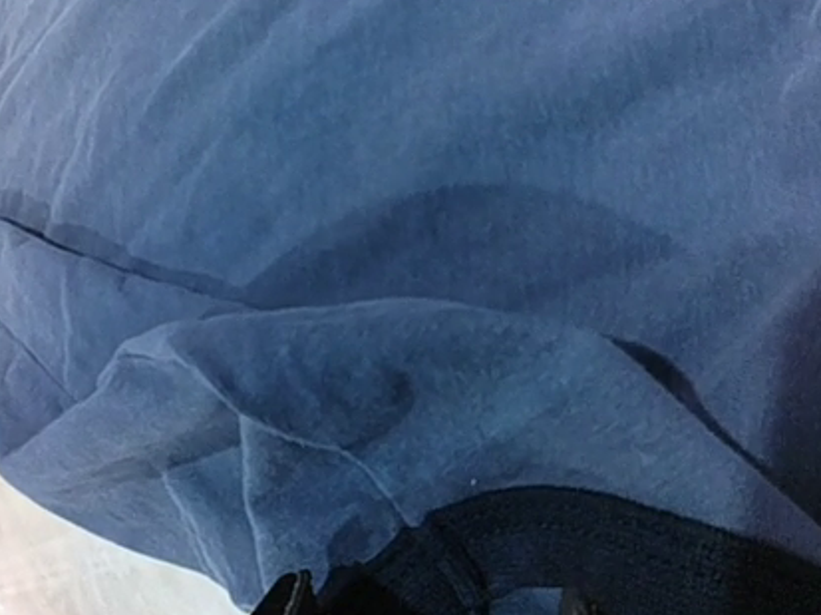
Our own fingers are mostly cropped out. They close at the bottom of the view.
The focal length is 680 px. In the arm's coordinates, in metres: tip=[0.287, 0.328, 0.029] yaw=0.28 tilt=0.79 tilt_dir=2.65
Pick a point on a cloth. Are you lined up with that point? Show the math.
Cloth: pixel (332, 136)
Going straight down, the gripper lands at: (479, 581)
Error right in the picture ≈ -0.035 m
Error up in the picture ≈ 0.080 m
Picture right, in the arm's axes = (cos(yaw), sin(yaw)) = (cos(0.28), sin(0.28)) = (0.961, 0.276)
Picture up, in the arm's axes = (-sin(yaw), cos(yaw)) = (-0.276, 0.961)
Move = error right · picture right + error up · picture up = -0.035 · (0.961, 0.276) + 0.080 · (-0.276, 0.961) = (-0.056, 0.067) m
New position = tip + move = (0.287, 0.328) + (-0.056, 0.067) = (0.231, 0.395) m
Length of the move = √((-0.056)² + 0.067²) = 0.087 m
Lined up (within 0.02 m)? 0.087 ≥ 0.02, so no
